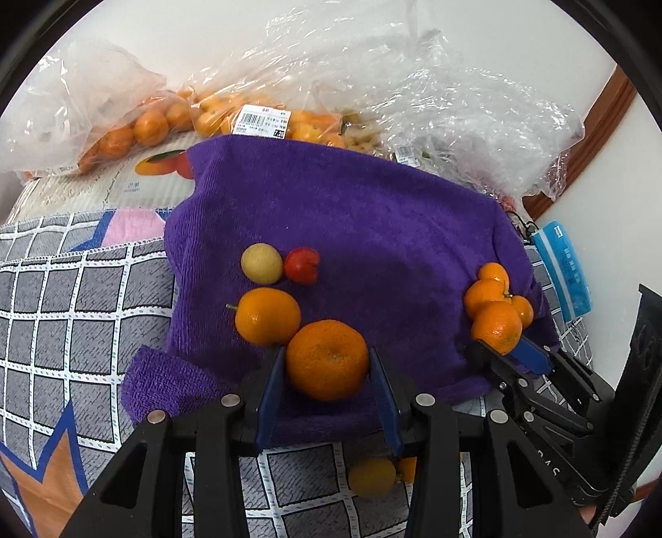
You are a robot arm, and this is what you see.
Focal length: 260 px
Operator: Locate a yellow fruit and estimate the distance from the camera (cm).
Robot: x=371, y=476, 10 cm
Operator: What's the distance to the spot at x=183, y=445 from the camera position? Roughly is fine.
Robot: 6 cm
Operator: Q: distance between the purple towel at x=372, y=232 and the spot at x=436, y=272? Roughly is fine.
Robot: 7 cm
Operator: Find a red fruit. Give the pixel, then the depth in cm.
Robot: x=302, y=266, 14 cm
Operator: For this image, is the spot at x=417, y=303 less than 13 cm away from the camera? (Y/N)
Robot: N
